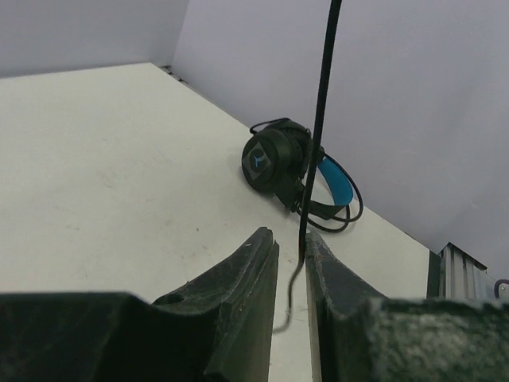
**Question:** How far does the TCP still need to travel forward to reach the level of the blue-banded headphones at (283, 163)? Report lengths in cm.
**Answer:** around 27.8 centimeters

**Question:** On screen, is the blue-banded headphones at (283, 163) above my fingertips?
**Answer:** yes

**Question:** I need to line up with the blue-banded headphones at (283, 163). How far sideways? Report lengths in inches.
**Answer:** left by 0.9 inches

